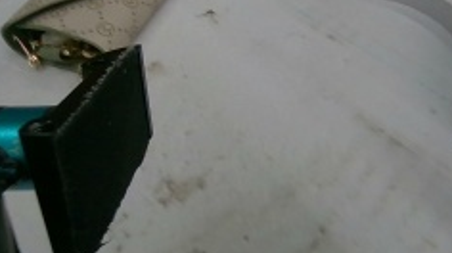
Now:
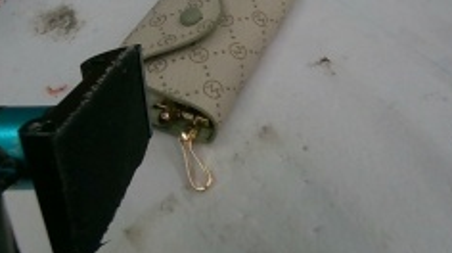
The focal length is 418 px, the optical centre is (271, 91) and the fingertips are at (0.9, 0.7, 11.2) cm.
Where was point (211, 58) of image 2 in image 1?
[105, 6]
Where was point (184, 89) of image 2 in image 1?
[80, 29]
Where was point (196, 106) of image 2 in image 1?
[90, 42]
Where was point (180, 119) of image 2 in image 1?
[81, 58]
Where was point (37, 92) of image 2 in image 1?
out of view
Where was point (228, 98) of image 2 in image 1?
[120, 37]
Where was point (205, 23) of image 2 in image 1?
out of view
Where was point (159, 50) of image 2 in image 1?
[60, 0]
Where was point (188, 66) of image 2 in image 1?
[85, 11]
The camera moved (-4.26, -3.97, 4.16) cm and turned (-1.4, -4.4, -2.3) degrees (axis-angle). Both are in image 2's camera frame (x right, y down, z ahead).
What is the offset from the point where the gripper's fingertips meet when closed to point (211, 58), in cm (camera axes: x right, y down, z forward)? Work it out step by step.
Match in image 1: (105, 6)
Lens distortion: small
With the camera's turn undone = (105, 6) rotated by (1.4, 4.4, 2.3) degrees = (144, -8)
Shift in x = 144 - 211 = -67 px
Pixels from centre = 144 - 271 = -127 px
Depth = (focal length × move right - pixels from centre × move ahead) / shift = (418 × (-4.26) - (-127) × 4.16) / (-67) = (-1780.68 - (-528.32)) / (-67) = -1252.36 / (-67) = 18.7 cm
Right of the camera = (x - centre x) × depth / focal length = (211 - 271) × 18.7 / 418 = -2.7 cm
Down from the camera = (y - centre y) × depth / focal length = (58 - 91) × 18.7 / 418 = -1.5 cm
Offset = (right, down, depth) - fingertips = (-2.7, -1.5, 18.7) - (0.9, 0.7, 11.2) = (-3.6, -2.2, 7.5) cm
Between the fingers? no
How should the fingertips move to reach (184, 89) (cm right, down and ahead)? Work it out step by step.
Match in image 1: (80, 29)
Lens distortion: small
With the camera's turn undone = (80, 29) rotated by (1.4, 4.4, 2.3) degrees = (120, 14)
Shift in y = 14 - 89 = -75 px
Pixels from centre = 14 - 91 = -77 px
Depth = (focal length × move down - pixels from centre × move ahead) / shift = (418 × (-3.97) - (-77) × 4.16) / (-75) = (-1659.46 - (-320.32)) / (-75) = -1339.14 / (-75) = 17.9 cm
Right of the camera = (x - centre x) × depth / focal length = (184 - 271) × 17.9 / 418 = -3.7 cm
Down from the camera = (y - centre y) × depth / focal length = (89 - 91) × 17.9 / 418 = -0.1 cm
Offset = (right, down, depth) - fingertips = (-3.7, -0.1, 17.9) - (0.9, 0.7, 11.2) = (-4.6, -0.8, 6.7) cm
Between the fingers? no
